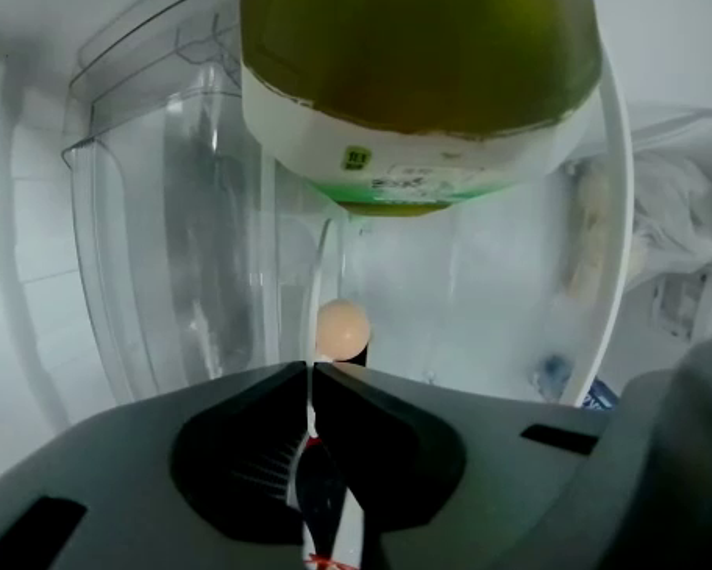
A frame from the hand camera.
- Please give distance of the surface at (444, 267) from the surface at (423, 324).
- 9.8 cm
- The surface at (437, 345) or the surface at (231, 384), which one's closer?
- the surface at (231, 384)
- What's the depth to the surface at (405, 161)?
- 6.1 cm
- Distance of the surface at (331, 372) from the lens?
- 10.1 cm
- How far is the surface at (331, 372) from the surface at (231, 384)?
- 4.1 cm
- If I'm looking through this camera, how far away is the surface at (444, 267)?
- 36.7 cm
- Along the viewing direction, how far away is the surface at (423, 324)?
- 39.7 cm
